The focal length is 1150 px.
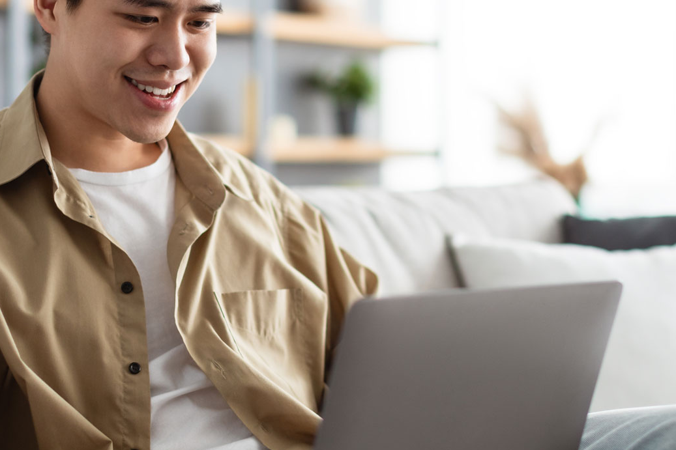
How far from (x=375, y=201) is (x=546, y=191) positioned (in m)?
0.47

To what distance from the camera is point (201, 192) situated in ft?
4.60

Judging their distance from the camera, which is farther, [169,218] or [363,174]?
[363,174]

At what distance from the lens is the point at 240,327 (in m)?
1.39

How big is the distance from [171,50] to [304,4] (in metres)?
3.21

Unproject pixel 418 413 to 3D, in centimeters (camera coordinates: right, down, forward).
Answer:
(7, 16, 98)

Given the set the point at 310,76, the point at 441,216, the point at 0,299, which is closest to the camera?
the point at 0,299

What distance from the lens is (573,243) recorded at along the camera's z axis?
2245mm

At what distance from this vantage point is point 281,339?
1.44m

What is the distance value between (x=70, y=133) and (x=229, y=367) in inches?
12.9

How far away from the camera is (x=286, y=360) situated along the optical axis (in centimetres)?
143

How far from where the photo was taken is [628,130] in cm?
497

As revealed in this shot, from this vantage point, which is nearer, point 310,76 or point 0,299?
point 0,299

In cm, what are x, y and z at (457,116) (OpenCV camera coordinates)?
(55, -50, 530)

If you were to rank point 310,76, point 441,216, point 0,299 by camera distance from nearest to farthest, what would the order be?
1. point 0,299
2. point 441,216
3. point 310,76

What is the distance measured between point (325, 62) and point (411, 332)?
3.85 meters

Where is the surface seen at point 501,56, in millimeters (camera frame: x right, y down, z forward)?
(742, -763, 5185)

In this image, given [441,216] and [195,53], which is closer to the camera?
[195,53]

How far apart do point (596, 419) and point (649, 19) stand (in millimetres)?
4015

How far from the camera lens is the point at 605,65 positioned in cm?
502

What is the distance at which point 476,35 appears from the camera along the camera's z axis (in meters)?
5.25

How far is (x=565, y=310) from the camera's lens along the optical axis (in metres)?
1.03

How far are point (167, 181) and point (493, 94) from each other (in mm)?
3873
